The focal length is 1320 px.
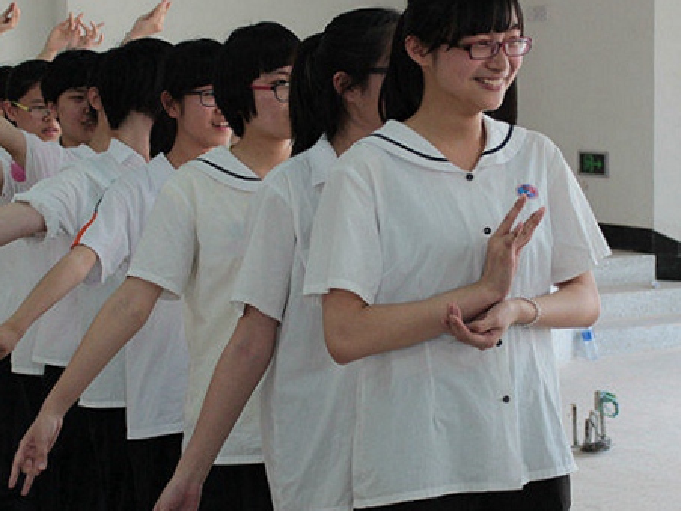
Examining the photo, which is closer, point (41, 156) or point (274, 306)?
point (274, 306)

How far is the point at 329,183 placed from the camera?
5.74 ft

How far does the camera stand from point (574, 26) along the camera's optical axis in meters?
9.03

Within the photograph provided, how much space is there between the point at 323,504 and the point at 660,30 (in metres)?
6.97

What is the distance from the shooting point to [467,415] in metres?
1.72

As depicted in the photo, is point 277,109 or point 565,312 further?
point 277,109

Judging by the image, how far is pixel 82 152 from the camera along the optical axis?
3.12 metres

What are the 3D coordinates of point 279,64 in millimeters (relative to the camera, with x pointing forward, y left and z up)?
(2222, 103, 323)

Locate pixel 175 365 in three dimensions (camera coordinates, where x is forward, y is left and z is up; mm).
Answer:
(2546, 319, -213)

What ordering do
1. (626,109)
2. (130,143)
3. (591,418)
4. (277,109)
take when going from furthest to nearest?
(626,109) > (591,418) > (130,143) > (277,109)

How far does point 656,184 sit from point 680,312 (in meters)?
0.86

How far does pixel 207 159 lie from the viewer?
2.30m

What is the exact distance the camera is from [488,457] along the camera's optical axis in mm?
1708

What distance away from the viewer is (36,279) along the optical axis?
10.4ft

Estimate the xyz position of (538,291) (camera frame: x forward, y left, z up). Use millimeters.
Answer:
(1828, -274, -50)

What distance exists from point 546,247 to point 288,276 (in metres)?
0.39

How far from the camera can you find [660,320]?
7894mm

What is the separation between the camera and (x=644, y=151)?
8.51 m

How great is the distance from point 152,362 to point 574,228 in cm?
100

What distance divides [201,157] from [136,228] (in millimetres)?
372

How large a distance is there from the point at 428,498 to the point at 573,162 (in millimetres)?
7714

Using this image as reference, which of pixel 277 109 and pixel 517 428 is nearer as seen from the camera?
pixel 517 428

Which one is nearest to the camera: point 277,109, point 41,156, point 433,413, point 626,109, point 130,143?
point 433,413
